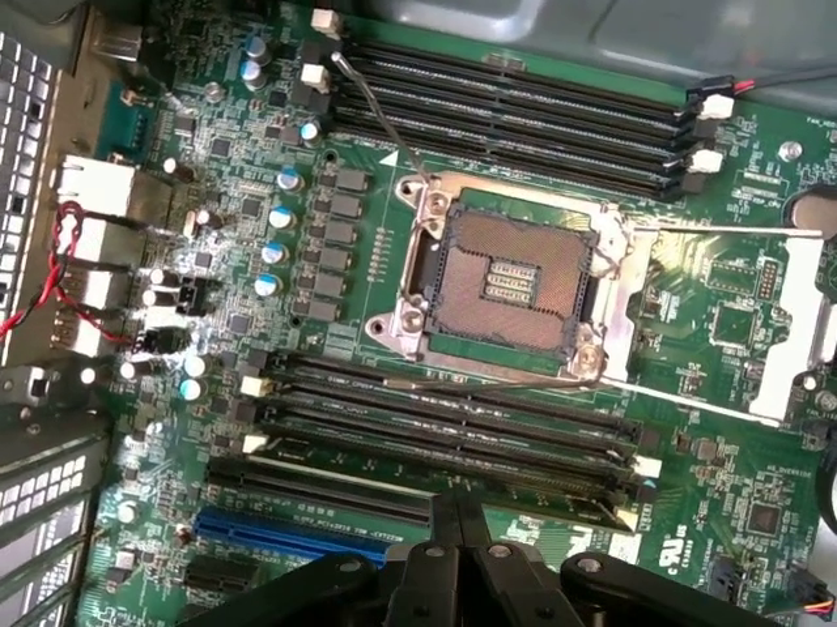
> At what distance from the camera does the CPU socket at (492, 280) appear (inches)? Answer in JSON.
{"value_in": 8.0}
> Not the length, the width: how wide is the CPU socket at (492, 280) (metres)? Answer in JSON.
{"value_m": 0.086}
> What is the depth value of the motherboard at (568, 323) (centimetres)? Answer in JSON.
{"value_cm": 20.2}
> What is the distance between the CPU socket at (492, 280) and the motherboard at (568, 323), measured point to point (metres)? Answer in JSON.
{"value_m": 0.034}
